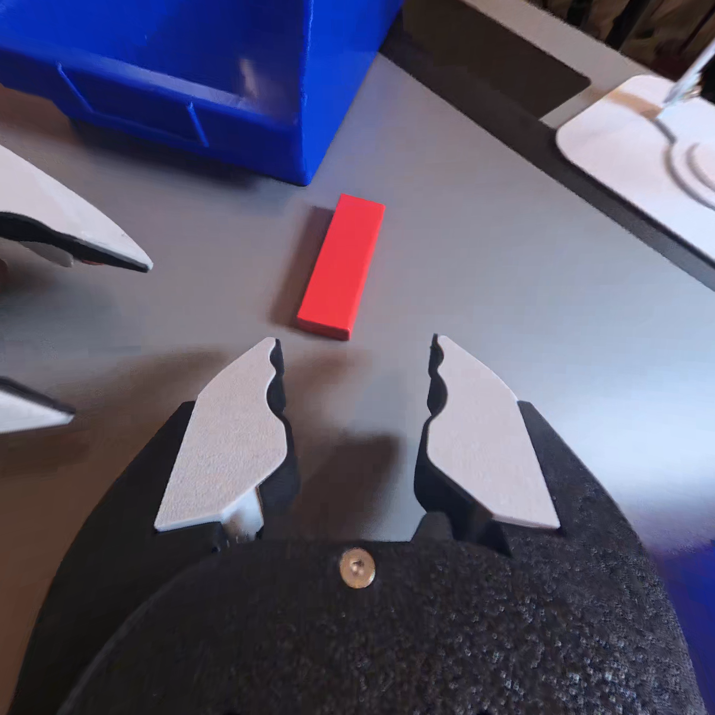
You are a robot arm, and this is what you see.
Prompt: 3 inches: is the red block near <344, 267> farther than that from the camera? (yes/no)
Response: Yes.

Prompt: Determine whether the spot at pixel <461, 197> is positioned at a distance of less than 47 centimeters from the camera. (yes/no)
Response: Yes.

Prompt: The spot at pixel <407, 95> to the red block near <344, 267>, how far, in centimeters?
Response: My estimate is 19.4 centimeters.

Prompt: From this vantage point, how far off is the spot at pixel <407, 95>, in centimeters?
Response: About 25.2 centimeters.

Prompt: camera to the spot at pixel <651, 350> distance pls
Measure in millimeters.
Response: Roughly 180 millimeters.

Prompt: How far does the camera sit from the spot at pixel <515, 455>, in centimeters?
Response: 7.3 centimeters from the camera.

